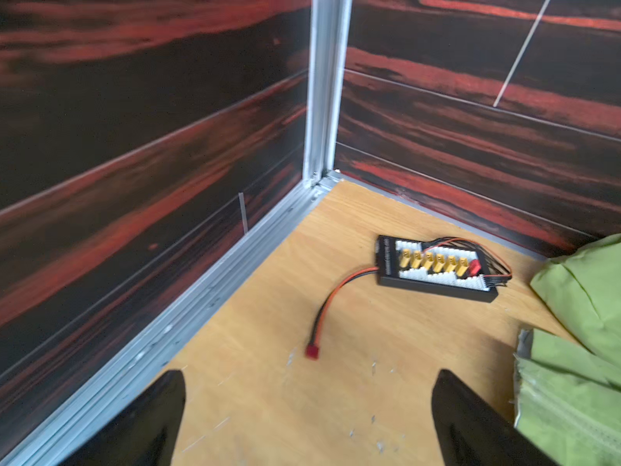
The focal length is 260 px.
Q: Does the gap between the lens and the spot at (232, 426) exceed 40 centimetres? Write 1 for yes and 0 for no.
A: 0
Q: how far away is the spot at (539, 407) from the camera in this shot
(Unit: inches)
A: The spot at (539, 407) has a depth from the camera of 8.7 inches.
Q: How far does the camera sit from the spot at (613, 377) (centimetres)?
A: The estimated depth of the spot at (613, 377) from the camera is 24.0 centimetres.
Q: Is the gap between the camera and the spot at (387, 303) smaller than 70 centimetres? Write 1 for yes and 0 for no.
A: 1
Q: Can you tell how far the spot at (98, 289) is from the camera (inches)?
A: Looking through the camera, the spot at (98, 289) is about 9.7 inches away.
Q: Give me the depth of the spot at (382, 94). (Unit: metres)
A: The z-distance from the camera to the spot at (382, 94) is 0.398 metres.
